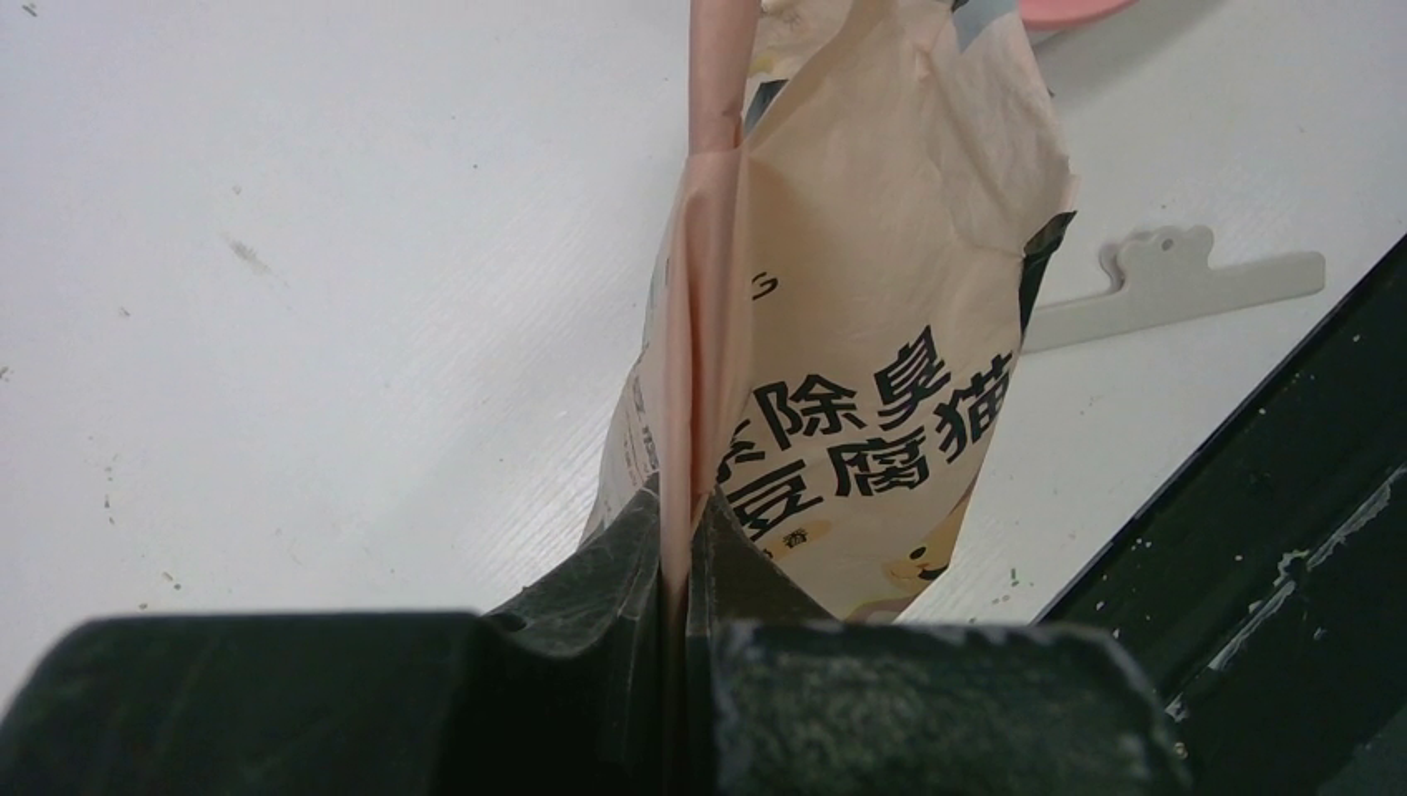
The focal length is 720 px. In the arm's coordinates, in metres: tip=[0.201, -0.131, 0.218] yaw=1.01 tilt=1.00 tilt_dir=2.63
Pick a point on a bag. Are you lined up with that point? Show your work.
Bag: at (866, 223)
Where the gripper would land, going straight down: (740, 485)
Gap right in the picture: about 0.035 m
Gap up in the picture: about 0.053 m
Picture right, in the arm's axes = (cos(yaw), sin(yaw)) = (cos(1.01), sin(1.01)) = (0.532, 0.847)
Picture up, in the arm's axes = (-sin(yaw), cos(yaw)) = (-0.847, 0.532)
Move = gap right * picture right + gap up * picture up = 0.035 * (0.532, 0.847) + 0.053 * (-0.847, 0.532) = (-0.026, 0.058) m
Goal = tip + move = (0.201, -0.131) + (-0.026, 0.058) = (0.175, -0.073) m
Distance to move = sqrt((-0.026)^2 + 0.058^2) = 0.064 m
Lined up (within 0.02 m)? 0.064 >= 0.02, so no
